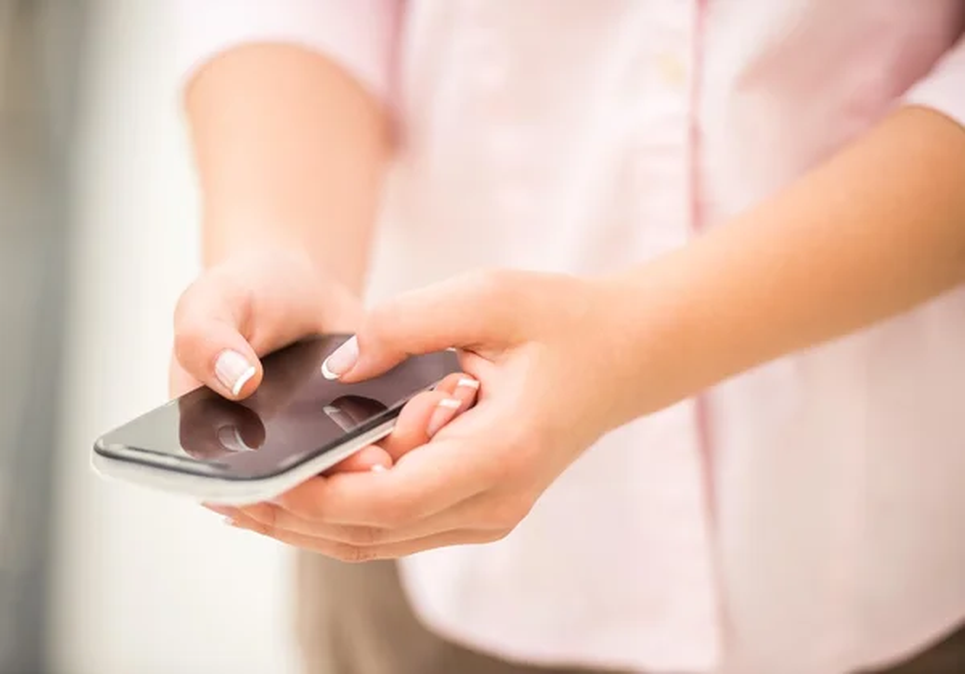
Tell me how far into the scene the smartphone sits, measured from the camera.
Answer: about 0.477 meters
